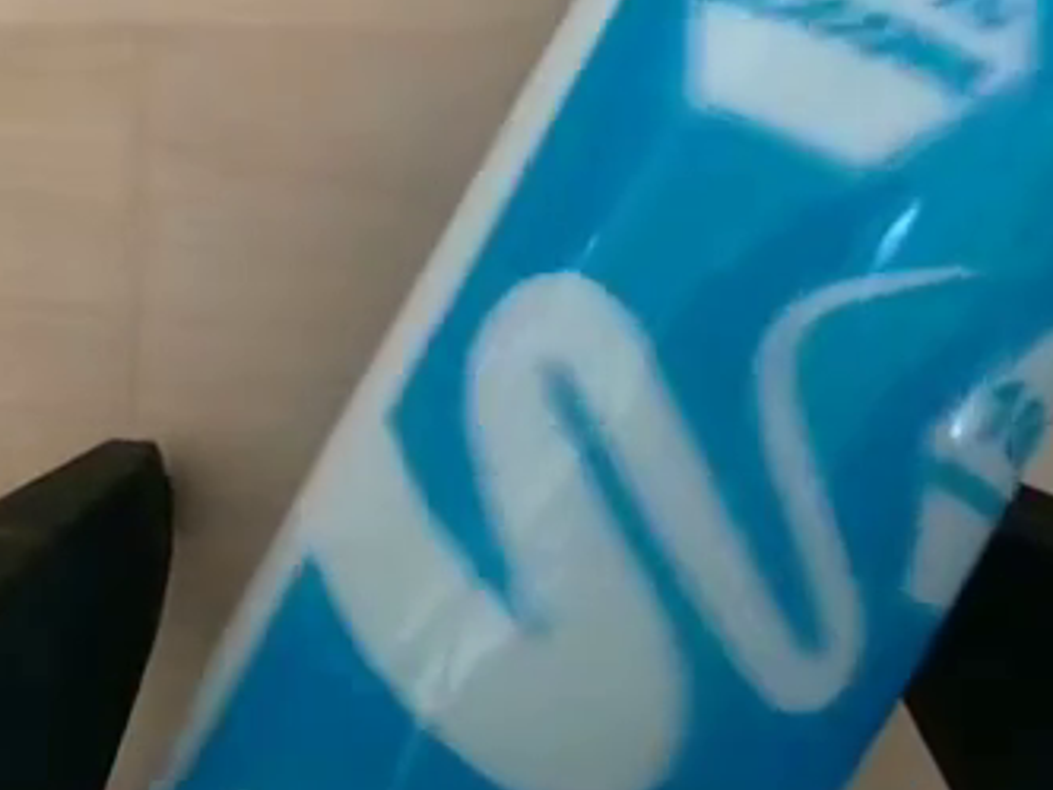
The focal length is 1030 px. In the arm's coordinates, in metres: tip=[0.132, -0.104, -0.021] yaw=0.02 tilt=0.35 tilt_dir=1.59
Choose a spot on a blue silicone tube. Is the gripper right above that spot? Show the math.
Blue silicone tube: at (702, 414)
Spot straight below the gripper: (508, 468)
Error right in the picture ≈ 0.008 m
Error up in the picture ≈ 0.011 m
Picture right, in the arm's axes = (cos(yaw), sin(yaw)) = (cos(0.02), sin(0.02)) = (1.000, 0.020)
Picture up, in the arm's axes = (-sin(yaw), cos(yaw)) = (-0.020, 1.000)
Move = error right × picture right + error up × picture up = 0.008 × (1.000, 0.020) + 0.011 × (-0.020, 1.000) = (0.008, 0.011) m
New position = tip + move = (0.132, -0.104) + (0.008, 0.011) = (0.140, -0.093) m
Length of the move = √(0.008² + 0.011²) = 0.014 m
Lined up (within 0.02 m)? 0.014 < 0.02, so yes
